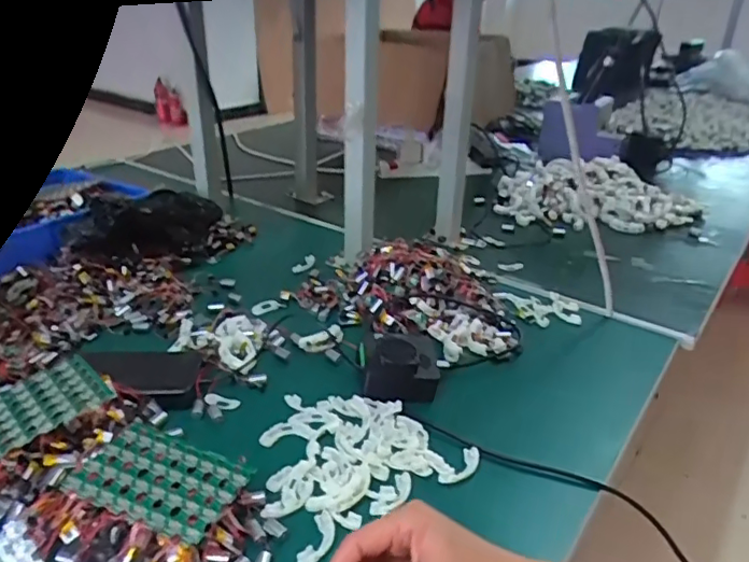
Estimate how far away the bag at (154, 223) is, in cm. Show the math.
Edge pixels: (70, 225), (219, 220)
Real size ≈ 22.6 cm
Size in pixels = √((219 - 70)² + (225 - 220)²) = 149 px
Focal length ≈ 600 px
Distance = focal length × real size / size in pixels = 600 × 22.6 / 149 = 91.0 cm
